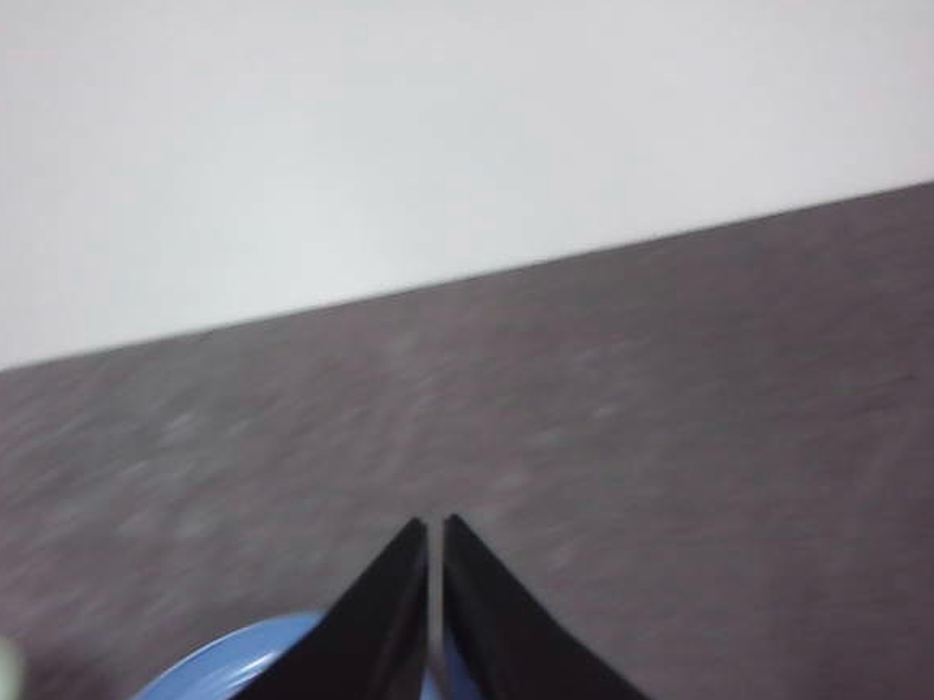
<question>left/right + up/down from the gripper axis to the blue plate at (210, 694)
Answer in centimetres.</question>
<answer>In the gripper's own frame, pointing the fingers straight at the blue plate at (210, 694) calls for a shift of 12.3 centimetres left and 24.3 centimetres down.</answer>
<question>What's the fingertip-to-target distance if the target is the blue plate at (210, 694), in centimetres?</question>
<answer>Measured from the fingertips, the blue plate at (210, 694) is 34.2 centimetres away.</answer>
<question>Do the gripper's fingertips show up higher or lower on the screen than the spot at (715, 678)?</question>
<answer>The gripper's fingertips are higher in the camera image.</answer>
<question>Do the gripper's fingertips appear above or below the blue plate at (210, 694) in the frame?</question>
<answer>In the frame, the gripper's fingertips are above the blue plate at (210, 694).</answer>
